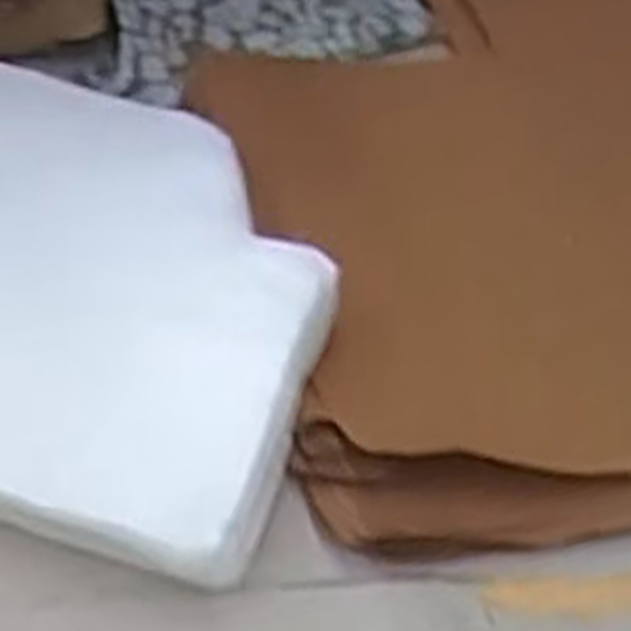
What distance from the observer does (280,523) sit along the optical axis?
0.398 metres

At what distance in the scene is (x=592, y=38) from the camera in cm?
59.9

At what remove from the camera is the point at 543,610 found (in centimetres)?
39.1

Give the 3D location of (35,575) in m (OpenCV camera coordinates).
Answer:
(-0.077, 0.072, 0.380)

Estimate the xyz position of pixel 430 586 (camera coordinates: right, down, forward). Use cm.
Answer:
(3.2, 7.5, 38.7)

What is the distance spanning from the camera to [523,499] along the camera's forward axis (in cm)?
40.9

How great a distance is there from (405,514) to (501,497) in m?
0.030

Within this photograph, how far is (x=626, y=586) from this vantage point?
0.401 m

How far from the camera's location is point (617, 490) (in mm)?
420

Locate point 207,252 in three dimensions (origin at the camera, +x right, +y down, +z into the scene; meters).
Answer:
(-0.034, -0.020, 0.435)

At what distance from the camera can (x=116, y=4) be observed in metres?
0.517

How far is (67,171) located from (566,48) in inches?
9.54

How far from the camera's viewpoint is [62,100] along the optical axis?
49.9 cm

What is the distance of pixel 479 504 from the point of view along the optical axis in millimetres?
404
